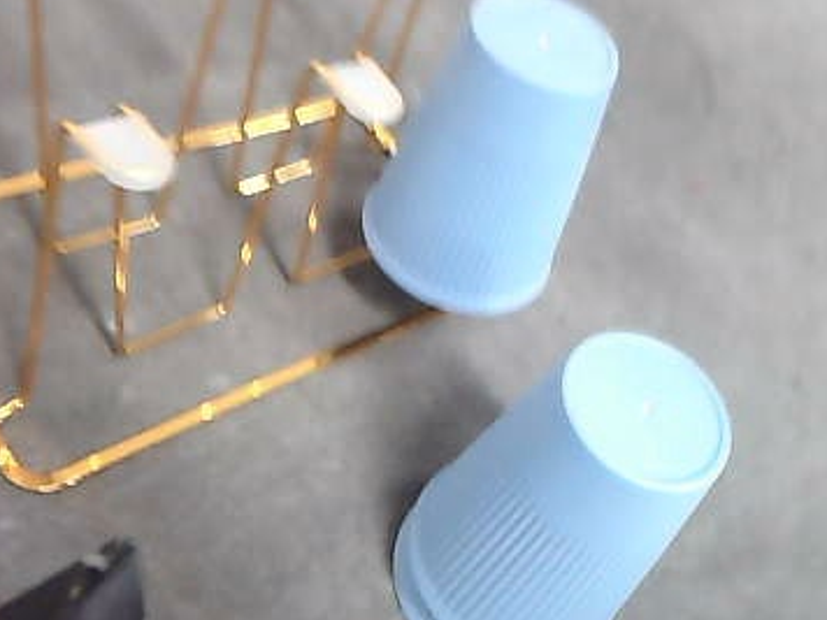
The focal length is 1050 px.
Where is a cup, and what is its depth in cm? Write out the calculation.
Location: (537, 530)
Opposite edges: (487, 432), (638, 583)
Apparent size = √((638 − 487)² + (583 − 432)²) = 214 px
Physical size ≈ 6.7 cm
Distance = focal length × physical size / apparent size = 1050 × 6.7 / 214 = 32.9 cm
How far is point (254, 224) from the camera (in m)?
0.458
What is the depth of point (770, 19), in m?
0.750
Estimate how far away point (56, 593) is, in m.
0.106
